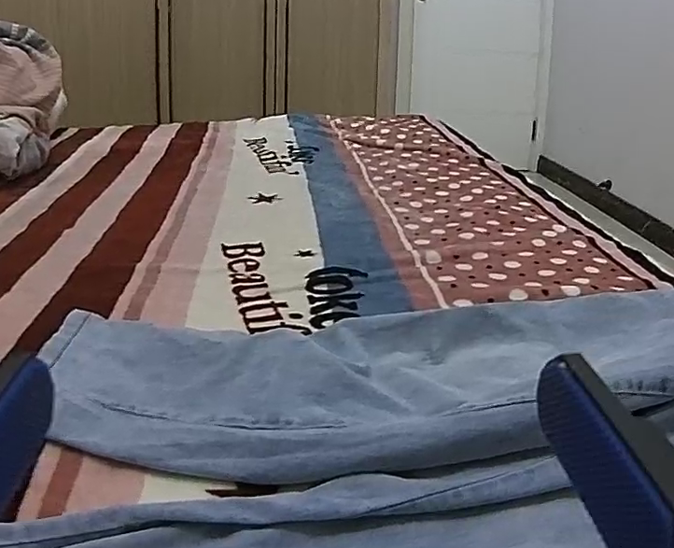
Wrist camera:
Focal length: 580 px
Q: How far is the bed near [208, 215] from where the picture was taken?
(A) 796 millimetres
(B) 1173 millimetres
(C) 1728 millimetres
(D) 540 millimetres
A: (A) 796 millimetres
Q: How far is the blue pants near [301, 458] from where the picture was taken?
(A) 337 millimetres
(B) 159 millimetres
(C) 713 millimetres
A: (A) 337 millimetres
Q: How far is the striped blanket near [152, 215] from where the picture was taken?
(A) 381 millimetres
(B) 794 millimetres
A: (B) 794 millimetres
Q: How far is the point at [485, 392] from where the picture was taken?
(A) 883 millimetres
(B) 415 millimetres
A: (B) 415 millimetres
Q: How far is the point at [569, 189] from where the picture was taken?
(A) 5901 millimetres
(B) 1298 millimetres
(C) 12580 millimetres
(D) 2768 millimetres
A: (D) 2768 millimetres
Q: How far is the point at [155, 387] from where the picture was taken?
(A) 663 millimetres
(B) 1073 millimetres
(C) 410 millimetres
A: (C) 410 millimetres
